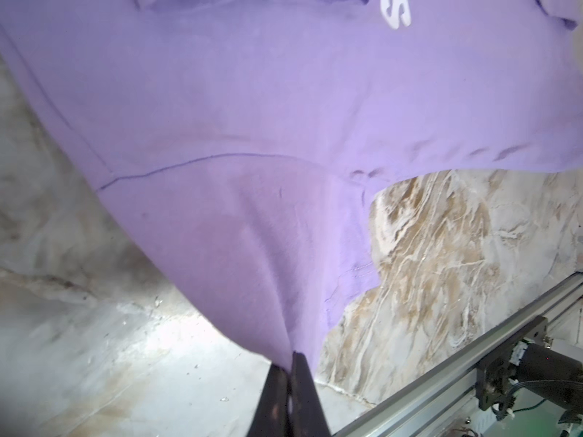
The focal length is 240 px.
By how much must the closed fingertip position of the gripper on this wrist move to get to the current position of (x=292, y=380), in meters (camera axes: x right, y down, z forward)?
(0.001, -0.007, -0.016)

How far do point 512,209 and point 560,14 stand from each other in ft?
0.78

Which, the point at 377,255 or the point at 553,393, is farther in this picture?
the point at 553,393

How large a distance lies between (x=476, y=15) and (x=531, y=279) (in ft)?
1.23

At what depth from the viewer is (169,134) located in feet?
0.43

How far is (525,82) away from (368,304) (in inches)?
12.75

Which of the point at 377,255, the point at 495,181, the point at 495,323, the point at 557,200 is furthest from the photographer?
the point at 557,200

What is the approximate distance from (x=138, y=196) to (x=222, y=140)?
5.2 centimetres

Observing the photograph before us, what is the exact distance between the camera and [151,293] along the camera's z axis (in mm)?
136

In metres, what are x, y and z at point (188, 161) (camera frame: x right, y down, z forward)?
(-0.056, -0.029, 0.136)

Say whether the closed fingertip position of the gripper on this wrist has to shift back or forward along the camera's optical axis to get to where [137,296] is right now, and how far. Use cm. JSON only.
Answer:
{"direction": "forward", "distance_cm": 4.0}

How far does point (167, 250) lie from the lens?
0.449 feet

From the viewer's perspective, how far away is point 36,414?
11.6 centimetres

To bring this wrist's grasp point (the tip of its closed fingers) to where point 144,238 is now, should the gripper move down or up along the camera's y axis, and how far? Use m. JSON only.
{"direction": "up", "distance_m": 0.044}

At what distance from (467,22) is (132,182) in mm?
315

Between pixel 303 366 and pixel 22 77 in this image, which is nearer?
pixel 303 366

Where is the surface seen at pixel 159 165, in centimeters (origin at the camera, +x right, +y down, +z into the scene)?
(-7.0, -2.6, 13.1)

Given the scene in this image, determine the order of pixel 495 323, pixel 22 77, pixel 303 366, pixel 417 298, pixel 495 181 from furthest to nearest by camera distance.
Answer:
pixel 495 323 > pixel 495 181 > pixel 417 298 > pixel 22 77 > pixel 303 366

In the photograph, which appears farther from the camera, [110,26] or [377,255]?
[377,255]

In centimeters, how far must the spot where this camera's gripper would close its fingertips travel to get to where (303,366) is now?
1.3

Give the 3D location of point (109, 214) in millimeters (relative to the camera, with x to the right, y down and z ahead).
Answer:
(-92, -2, 124)

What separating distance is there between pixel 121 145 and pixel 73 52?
0.129 ft

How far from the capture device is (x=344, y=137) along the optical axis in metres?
0.18

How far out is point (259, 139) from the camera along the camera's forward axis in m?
0.15

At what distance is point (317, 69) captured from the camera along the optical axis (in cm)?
16.5

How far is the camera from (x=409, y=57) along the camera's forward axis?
0.21 meters

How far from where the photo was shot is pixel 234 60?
142 mm
